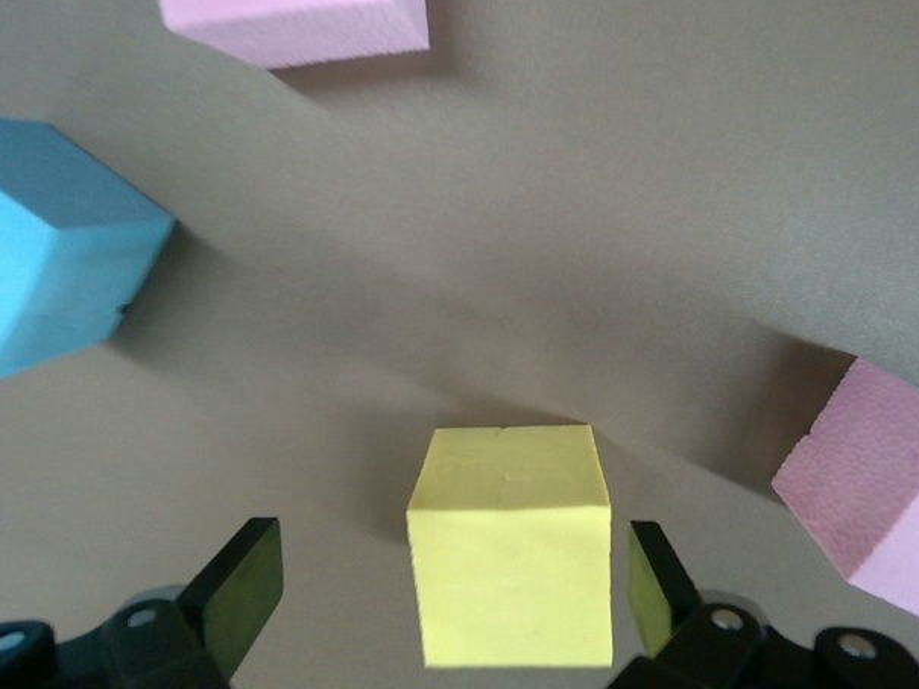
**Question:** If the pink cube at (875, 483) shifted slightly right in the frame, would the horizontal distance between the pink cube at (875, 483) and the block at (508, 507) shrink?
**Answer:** no

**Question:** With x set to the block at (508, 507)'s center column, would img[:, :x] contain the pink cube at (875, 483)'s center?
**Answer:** no

